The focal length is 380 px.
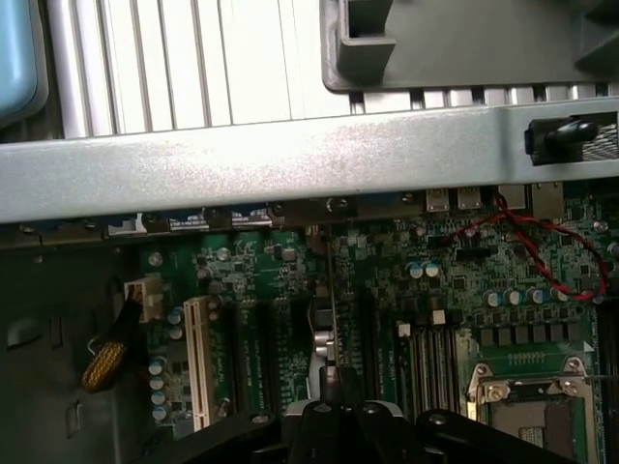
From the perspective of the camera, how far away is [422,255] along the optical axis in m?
0.231

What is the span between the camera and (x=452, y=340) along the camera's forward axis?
227 mm

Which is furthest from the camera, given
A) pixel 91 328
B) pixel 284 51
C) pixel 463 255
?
pixel 284 51

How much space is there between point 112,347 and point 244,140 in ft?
0.443

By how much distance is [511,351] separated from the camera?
0.756 feet

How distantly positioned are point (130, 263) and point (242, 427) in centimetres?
16.8

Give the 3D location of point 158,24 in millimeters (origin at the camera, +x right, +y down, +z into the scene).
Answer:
(-100, -141, 251)

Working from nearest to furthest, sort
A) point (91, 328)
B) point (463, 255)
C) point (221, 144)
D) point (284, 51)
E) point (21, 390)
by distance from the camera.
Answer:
point (221, 144)
point (21, 390)
point (91, 328)
point (463, 255)
point (284, 51)

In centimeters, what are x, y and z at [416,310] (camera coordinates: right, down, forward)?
(6.4, 4.4, 22.6)

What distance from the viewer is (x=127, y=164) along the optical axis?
0.080 m

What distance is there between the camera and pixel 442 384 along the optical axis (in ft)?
0.754

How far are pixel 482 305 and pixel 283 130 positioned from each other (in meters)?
0.198

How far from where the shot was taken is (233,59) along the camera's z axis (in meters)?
0.250

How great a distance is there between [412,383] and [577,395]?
10.0cm

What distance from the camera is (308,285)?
0.231 meters

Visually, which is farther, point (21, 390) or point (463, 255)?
point (463, 255)

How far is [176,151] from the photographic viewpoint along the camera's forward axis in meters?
0.080

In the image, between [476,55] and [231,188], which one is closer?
[231,188]

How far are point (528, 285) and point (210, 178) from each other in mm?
219

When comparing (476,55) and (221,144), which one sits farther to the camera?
(476,55)

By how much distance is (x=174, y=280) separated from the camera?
23.3 cm

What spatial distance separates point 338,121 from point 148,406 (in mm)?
225

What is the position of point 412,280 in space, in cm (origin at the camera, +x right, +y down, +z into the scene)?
(6.3, 2.7, 23.1)
